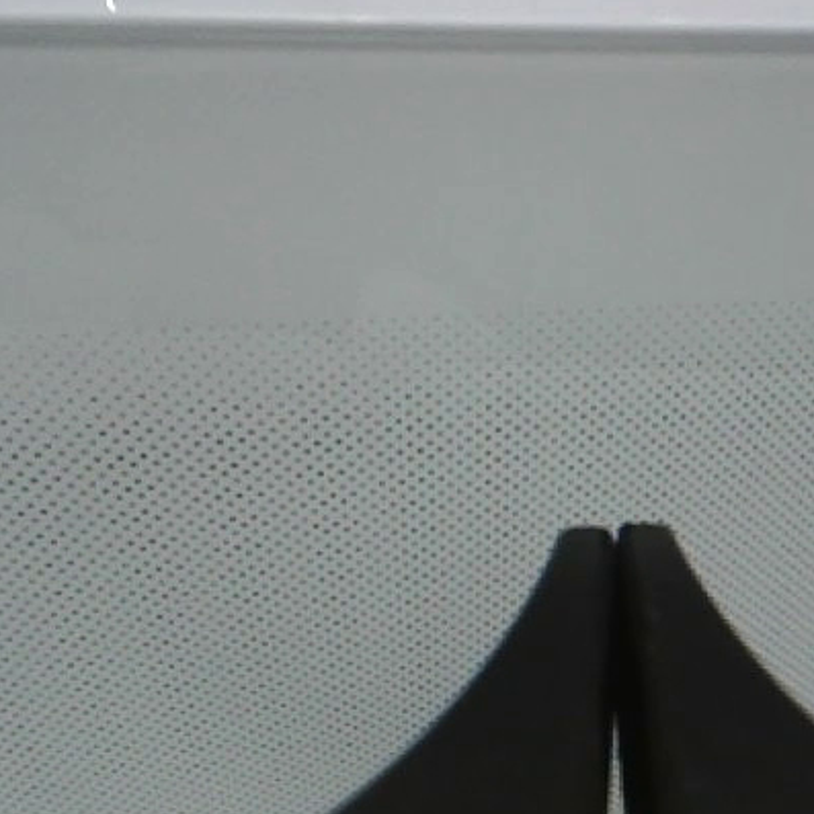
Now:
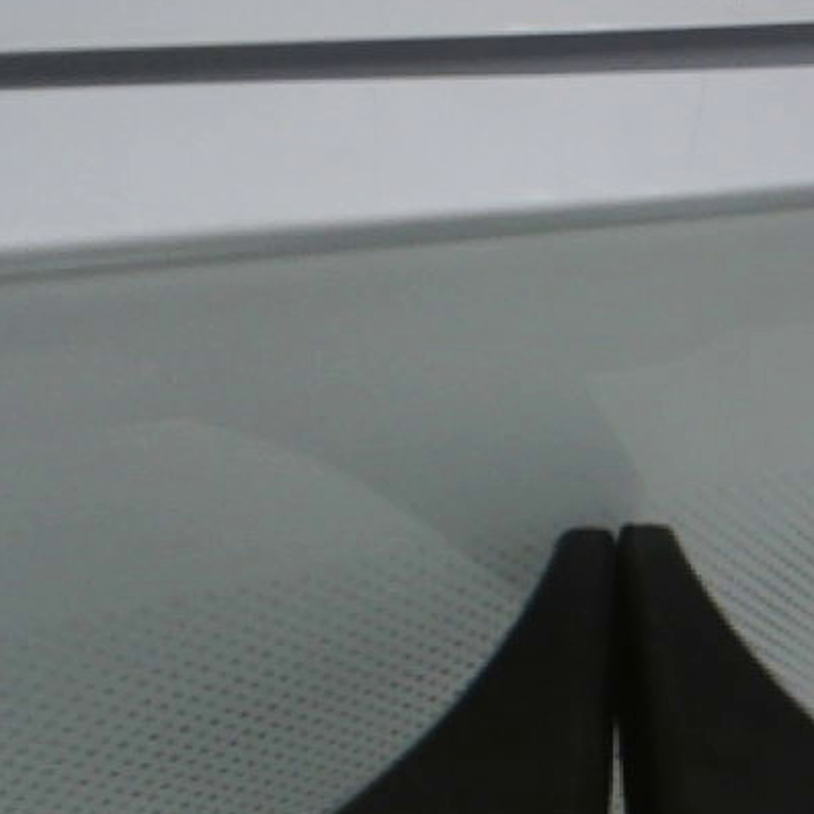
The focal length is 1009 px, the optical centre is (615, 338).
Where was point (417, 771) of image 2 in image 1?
on the gripper
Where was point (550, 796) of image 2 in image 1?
on the gripper
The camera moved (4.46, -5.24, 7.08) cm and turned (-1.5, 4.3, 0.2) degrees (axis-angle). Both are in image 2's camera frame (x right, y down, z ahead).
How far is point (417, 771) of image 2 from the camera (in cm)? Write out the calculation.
Match in image 1: it moves with the camera, so can't triangulate
Estimated depth ≈ 7.0 cm
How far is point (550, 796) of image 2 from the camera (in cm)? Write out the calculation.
Match in image 1: it moves with the camera, so can't triangulate
Estimated depth ≈ 6.7 cm
